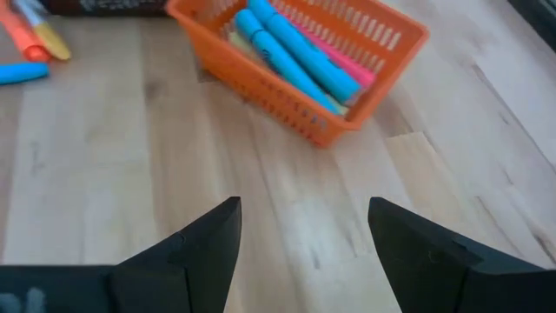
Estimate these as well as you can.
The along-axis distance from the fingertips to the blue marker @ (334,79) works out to 0.113 meters.
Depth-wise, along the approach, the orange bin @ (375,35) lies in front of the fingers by 0.147 meters.
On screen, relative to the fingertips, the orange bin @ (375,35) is higher.
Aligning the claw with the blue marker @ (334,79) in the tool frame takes 0.029 meters to the right and 0.037 meters up.
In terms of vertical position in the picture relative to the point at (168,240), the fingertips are further up.
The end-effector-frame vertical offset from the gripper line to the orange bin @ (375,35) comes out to 0.069 meters up.
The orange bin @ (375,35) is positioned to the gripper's right.
